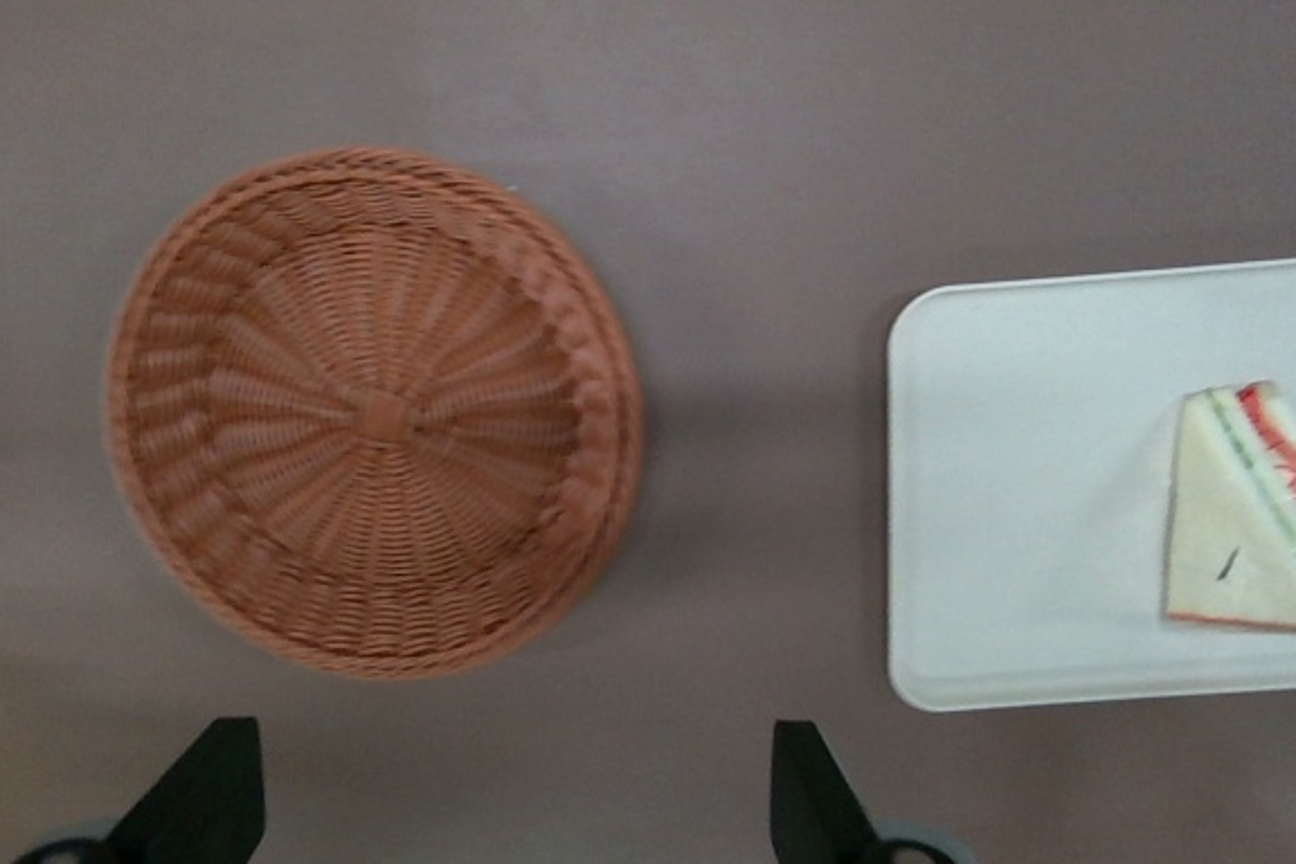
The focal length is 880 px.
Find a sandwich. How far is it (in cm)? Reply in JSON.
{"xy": [1238, 509], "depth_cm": 52.2}
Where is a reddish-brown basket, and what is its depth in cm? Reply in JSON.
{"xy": [376, 410], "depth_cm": 51.0}
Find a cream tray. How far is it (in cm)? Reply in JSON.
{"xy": [1013, 487], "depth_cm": 52.4}
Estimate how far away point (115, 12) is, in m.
0.478
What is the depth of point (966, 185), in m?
0.487
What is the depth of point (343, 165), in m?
0.439
